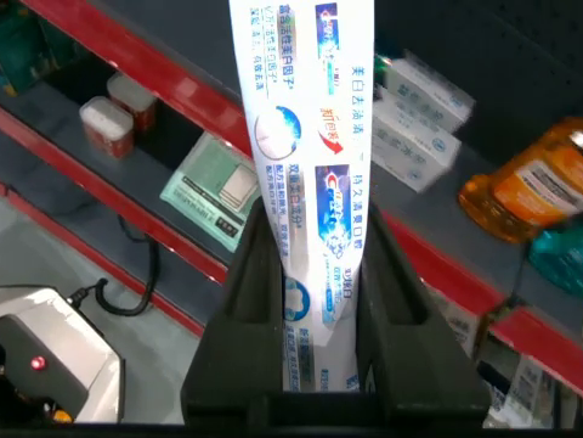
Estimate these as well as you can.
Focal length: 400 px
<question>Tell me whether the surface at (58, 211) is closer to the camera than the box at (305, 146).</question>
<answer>no</answer>
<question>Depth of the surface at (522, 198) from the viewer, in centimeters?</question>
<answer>It's 35.7 centimeters away.</answer>
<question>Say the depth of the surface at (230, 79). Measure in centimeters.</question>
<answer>About 37.4 centimeters.</answer>
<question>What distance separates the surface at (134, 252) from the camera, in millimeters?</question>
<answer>The camera is 1075 millimeters from the surface at (134, 252).</answer>
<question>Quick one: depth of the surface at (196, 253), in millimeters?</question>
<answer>Close to 752 millimeters.</answer>
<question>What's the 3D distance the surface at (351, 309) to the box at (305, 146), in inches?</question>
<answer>1.7 inches or so.</answer>
